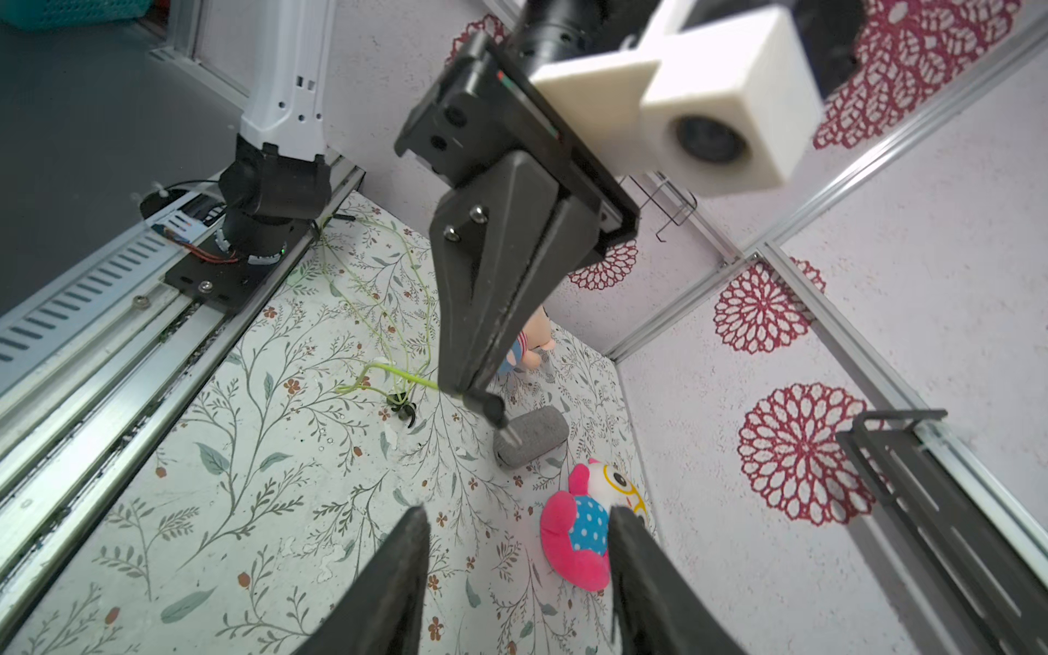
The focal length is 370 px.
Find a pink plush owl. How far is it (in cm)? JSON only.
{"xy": [579, 533], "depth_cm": 46.9}
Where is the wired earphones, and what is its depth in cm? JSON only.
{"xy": [391, 370], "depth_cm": 46.9}
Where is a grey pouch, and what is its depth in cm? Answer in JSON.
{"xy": [530, 437], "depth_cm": 54.8}
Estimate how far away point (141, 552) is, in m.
0.265
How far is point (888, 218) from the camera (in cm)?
63.7
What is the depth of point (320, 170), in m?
0.390
